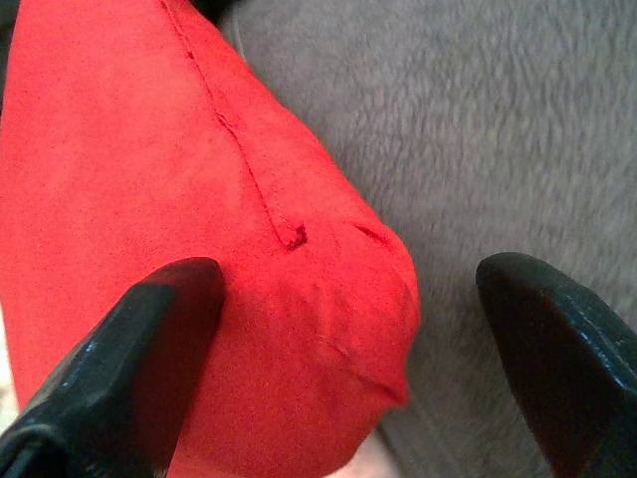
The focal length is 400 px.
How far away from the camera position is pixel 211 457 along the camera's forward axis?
0.313 feet

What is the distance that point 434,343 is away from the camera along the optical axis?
110 millimetres

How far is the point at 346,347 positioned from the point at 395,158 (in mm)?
67

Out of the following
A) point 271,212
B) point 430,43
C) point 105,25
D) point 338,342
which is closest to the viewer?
point 338,342

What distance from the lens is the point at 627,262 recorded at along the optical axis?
0.294 ft

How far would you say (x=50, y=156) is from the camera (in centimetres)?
17.1

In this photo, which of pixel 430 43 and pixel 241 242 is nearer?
pixel 241 242

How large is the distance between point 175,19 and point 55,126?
2.78 inches

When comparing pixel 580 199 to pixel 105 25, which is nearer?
pixel 580 199

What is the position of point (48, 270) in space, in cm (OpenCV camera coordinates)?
(-10.2, 1.4, 15.2)

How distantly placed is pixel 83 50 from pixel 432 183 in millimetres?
166

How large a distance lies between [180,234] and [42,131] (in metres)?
0.116

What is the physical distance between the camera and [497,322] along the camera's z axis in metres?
0.090

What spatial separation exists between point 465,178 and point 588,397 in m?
0.065

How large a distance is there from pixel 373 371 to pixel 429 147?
70 mm

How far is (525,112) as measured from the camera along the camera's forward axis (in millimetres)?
107

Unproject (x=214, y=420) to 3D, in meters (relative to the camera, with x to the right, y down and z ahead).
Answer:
(-0.024, 0.043, 0.092)

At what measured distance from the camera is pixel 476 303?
0.345ft

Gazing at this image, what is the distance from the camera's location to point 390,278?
0.281 feet

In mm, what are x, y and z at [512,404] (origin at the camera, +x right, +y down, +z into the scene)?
(47, 42, 97)

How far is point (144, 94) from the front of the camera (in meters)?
0.149

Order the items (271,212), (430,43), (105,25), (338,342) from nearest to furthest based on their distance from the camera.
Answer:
(338,342) < (271,212) < (430,43) < (105,25)

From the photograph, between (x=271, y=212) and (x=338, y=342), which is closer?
(x=338, y=342)
